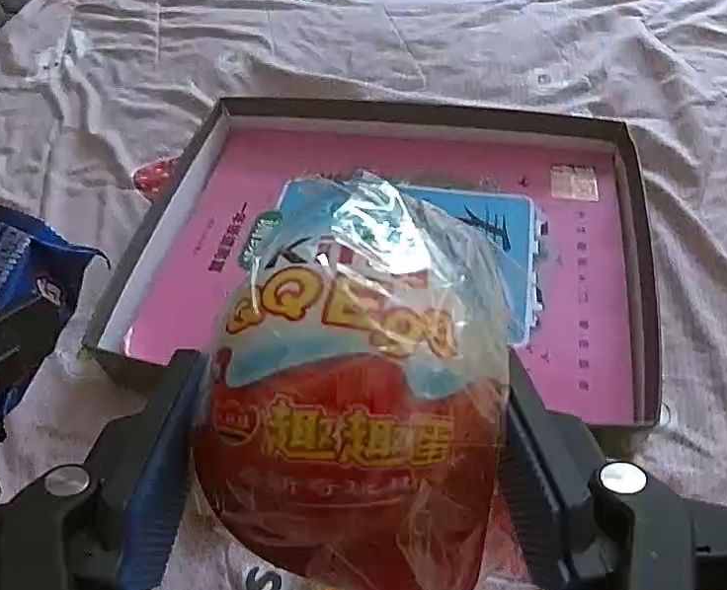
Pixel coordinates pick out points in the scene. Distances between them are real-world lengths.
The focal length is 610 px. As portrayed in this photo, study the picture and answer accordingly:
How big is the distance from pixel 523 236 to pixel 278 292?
0.302m

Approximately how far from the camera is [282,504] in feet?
0.278

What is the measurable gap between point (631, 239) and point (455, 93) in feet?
0.622

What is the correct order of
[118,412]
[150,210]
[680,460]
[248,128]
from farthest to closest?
[248,128]
[150,210]
[118,412]
[680,460]

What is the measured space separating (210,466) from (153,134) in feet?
1.419

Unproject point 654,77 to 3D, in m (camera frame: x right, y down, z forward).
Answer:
(0.243, -0.172, 0.437)

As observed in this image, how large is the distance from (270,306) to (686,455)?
0.269 m

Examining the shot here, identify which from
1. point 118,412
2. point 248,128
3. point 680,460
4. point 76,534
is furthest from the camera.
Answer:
point 248,128

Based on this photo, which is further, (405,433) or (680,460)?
(680,460)

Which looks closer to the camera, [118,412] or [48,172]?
[118,412]

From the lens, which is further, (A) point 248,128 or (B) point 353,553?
(A) point 248,128

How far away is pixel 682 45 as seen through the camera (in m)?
0.470

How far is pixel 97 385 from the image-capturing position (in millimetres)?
335

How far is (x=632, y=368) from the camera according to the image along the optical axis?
0.301 metres

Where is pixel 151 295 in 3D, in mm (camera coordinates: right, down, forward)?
(-133, 3, 366)

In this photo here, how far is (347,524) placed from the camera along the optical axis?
3.31 inches

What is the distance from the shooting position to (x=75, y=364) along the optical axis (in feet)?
1.124

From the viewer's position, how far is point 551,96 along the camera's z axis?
0.439m

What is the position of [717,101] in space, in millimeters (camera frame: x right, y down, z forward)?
(295, -149, 420)

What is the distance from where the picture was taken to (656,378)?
0.890ft

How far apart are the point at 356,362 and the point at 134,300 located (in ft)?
1.004

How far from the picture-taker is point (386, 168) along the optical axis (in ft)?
1.364

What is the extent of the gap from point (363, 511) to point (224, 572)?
8.54 inches
